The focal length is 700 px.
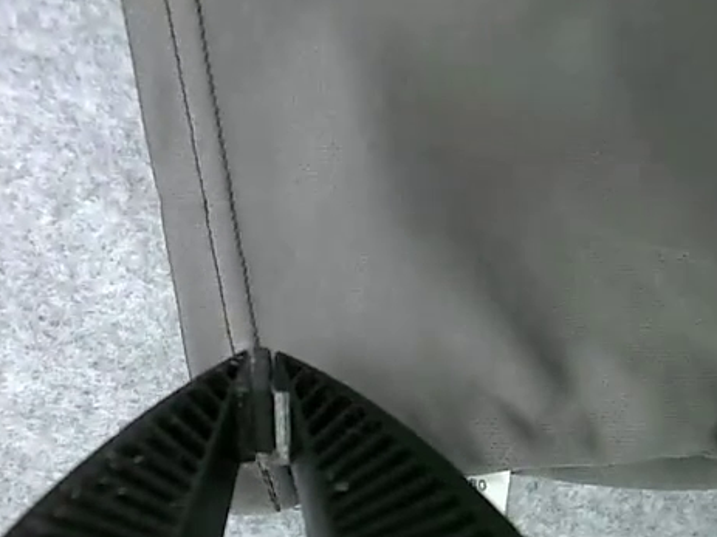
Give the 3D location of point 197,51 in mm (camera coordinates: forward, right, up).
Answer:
(157, -37, 49)

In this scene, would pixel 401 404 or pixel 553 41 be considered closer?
pixel 553 41

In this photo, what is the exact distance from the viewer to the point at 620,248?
0.606 ft

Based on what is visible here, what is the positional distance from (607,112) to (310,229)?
0.249 ft

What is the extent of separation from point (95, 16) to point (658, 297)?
0.16 meters

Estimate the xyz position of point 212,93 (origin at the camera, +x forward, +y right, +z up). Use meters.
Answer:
(0.162, -0.034, 0.041)

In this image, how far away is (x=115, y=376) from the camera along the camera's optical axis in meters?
0.19

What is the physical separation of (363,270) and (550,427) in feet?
0.24

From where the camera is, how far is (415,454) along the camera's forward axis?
100mm

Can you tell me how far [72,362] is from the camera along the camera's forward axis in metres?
0.19

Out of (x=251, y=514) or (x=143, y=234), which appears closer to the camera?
(x=143, y=234)

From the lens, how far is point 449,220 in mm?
180

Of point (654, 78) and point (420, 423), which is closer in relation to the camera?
point (654, 78)

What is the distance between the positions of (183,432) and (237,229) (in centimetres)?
8.0

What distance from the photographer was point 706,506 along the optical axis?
217 millimetres

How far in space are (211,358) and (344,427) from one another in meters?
0.09

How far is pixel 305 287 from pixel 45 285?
6.9 centimetres

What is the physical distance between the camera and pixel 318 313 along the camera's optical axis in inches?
7.38

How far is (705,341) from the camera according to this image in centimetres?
19.6

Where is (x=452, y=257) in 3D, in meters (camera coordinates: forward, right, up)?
(0.184, 0.024, 0.003)

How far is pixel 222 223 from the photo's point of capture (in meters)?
0.17
